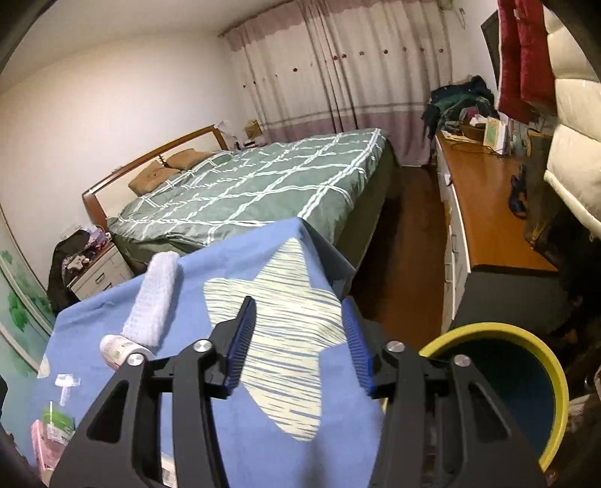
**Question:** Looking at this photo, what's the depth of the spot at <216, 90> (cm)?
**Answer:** 253.9 cm

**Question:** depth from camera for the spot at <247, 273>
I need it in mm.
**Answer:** 292 mm

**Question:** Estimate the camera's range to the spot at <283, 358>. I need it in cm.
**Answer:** 19.0 cm

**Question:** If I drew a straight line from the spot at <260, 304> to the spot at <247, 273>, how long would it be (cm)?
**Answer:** 5.7 cm

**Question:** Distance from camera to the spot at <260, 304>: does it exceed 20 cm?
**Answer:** yes

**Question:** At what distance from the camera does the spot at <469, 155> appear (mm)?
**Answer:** 925 mm

